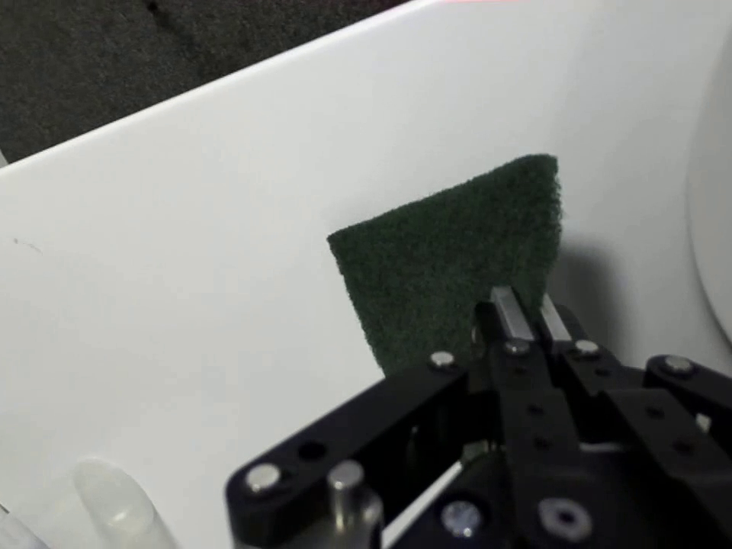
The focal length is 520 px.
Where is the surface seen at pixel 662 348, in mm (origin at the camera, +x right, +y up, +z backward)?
(123, -31, -209)

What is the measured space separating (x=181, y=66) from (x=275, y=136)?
119.1 cm

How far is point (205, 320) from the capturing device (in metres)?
0.299

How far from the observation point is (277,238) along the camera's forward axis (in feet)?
0.844

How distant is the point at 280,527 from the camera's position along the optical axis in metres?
0.083

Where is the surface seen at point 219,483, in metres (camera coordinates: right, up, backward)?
(-0.097, -0.141, -0.359)

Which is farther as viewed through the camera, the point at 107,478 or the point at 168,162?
the point at 107,478

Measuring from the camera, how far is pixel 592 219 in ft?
0.655

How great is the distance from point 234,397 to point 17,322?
16.3 cm

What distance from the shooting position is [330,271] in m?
0.254

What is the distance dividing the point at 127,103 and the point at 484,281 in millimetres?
1431

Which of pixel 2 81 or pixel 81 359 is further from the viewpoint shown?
pixel 2 81

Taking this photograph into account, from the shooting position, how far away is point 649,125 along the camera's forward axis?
17.9cm

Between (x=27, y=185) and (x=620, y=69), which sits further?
(x=27, y=185)

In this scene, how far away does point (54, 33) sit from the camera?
4.508 ft

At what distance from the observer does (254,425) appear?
32.1 centimetres

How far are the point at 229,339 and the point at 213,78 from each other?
1113 mm

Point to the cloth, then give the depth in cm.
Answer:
(447, 259), 18.4 cm
